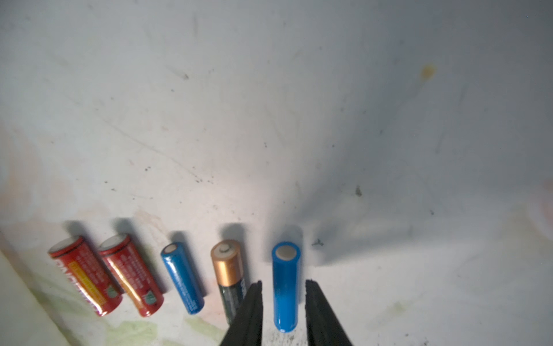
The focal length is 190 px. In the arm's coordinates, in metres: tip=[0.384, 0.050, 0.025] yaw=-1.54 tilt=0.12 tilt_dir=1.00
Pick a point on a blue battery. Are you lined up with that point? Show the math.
Blue battery: at (286, 287)
Spot straight below the gripper: (278, 286)
Error right in the picture ≈ 0.004 m
Error up in the picture ≈ 0.000 m
Picture right, in the arm's axes = (cos(yaw), sin(yaw)) = (cos(-1.54), sin(-1.54)) = (0.031, -1.000)
Picture up, in the arm's axes = (-sin(yaw), cos(yaw)) = (1.000, 0.031)
Move = error right * picture right + error up * picture up = 0.004 * (0.031, -1.000) + 0.000 * (1.000, 0.031) = (0.000, -0.004) m
New position = tip + move = (0.384, 0.050) + (0.000, -0.004) = (0.384, 0.046) m
Distance to move = sqrt(0.000^2 + (-0.004)^2) = 0.004 m
Lined up (within 0.02 m)? 0.004 < 0.02, so yes
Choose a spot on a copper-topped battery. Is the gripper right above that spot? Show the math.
Copper-topped battery: at (228, 269)
Spot straight below the gripper: (278, 286)
Error right in the picture ≈ -0.024 m
Error up in the picture ≈ 0.009 m
Picture right, in the arm's axes = (cos(yaw), sin(yaw)) = (cos(-1.54), sin(-1.54)) = (0.031, -1.000)
Picture up, in the arm's axes = (-sin(yaw), cos(yaw)) = (1.000, 0.031)
Move = error right * picture right + error up * picture up = -0.024 * (0.031, -1.000) + 0.009 * (1.000, 0.031) = (0.008, 0.024) m
New position = tip + move = (0.384, 0.050) + (0.008, 0.024) = (0.392, 0.074) m
Distance to move = sqrt(0.008^2 + 0.024^2) = 0.025 m
Lined up (within 0.02 m)? 0.025 >= 0.02, so no
